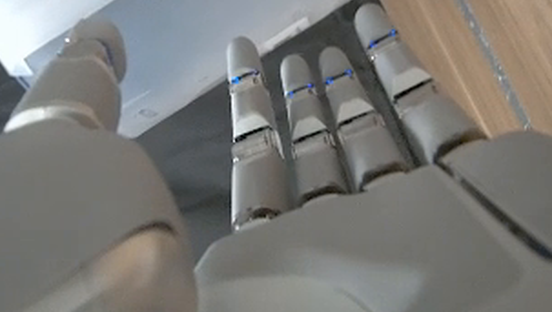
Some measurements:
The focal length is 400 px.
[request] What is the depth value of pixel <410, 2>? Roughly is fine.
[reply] 461 mm.
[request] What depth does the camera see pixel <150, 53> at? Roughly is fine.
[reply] 206 mm.
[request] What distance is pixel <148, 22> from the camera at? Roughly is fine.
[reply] 195 mm.
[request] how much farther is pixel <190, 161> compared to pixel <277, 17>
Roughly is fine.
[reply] 474 mm.
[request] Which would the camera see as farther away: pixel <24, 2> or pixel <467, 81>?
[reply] Pixel <467, 81>.
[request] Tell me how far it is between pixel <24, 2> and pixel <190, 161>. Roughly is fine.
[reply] 549 mm.
